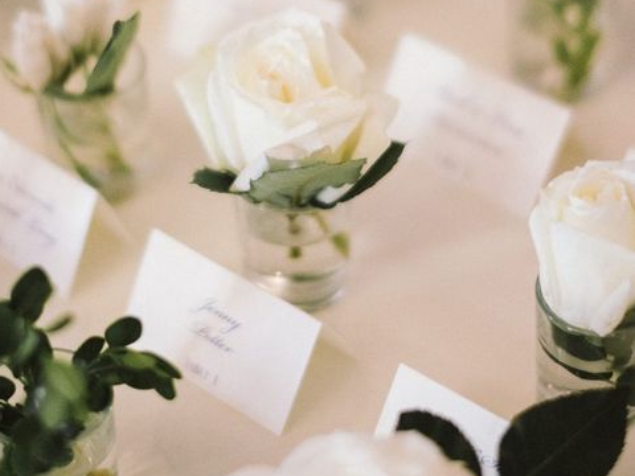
[request] I need the width of the clear glass vase at (103, 130).
[reply] 5 centimeters.
[request] I need the width of the white rose at (283, 94).
[reply] 9 centimeters.
[request] Please report the distance between the lens and the dark green leaf at (561, 448).
[reply] 69 centimeters.
[request] Measure the straight-line distance from the dark green leaf at (561, 448) to the white rose at (283, 94).
[reply] 18 centimeters.
[request] Work out how far the clear glass vase at (103, 130) is from the white place card at (224, 329).
[reply] 13 centimeters.
[request] Length of the white place card at (224, 329)?
[reply] 9 centimeters.
